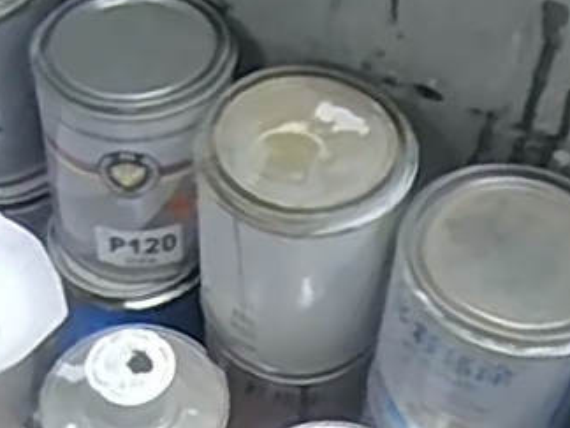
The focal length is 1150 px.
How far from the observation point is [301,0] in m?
0.607

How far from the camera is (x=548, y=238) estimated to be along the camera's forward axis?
54.8cm

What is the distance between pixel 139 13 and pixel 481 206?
0.217m

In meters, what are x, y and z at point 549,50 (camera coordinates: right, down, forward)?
(0.119, -0.074, 0.534)

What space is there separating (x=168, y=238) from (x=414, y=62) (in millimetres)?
171

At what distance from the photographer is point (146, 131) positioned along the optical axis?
0.596 m

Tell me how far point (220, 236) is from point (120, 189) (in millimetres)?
67

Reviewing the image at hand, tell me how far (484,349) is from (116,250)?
9.29 inches

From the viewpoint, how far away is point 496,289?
0.522m

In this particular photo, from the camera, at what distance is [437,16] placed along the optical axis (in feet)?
1.838

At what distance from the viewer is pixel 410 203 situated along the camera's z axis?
0.560 meters

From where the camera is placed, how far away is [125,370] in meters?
0.581

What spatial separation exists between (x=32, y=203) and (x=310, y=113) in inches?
8.45

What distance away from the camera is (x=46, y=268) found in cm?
67.8

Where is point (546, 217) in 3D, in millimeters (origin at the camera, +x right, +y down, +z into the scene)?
(123, 2, 558)

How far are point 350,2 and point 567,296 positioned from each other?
18.5 cm

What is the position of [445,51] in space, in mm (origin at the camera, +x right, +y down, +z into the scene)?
(78, -78, 570)

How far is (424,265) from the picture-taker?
1.727 ft
